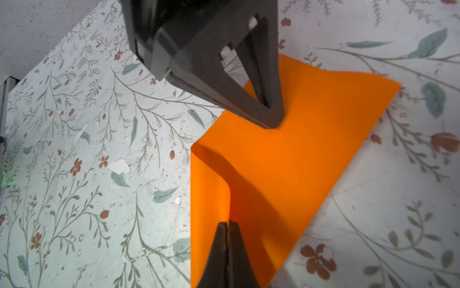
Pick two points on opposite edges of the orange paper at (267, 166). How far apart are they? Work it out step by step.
Actual size: about 9.6 cm
Edge pixels: (210, 128), (321, 203)
Apparent size = sqrt((321 - 210)^2 + (203 - 128)^2) = 134 px
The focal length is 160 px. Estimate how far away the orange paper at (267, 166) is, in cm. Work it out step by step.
Distance from the camera = focal length * actual size / apparent size = 160 * 9.6 / 134 = 11.5 cm
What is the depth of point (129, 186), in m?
0.154
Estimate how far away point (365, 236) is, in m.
0.088
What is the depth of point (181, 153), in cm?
14.8
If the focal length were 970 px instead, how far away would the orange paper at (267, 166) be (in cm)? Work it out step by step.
Distance from the camera = focal length * actual size / apparent size = 970 * 9.6 / 134 = 69.5 cm
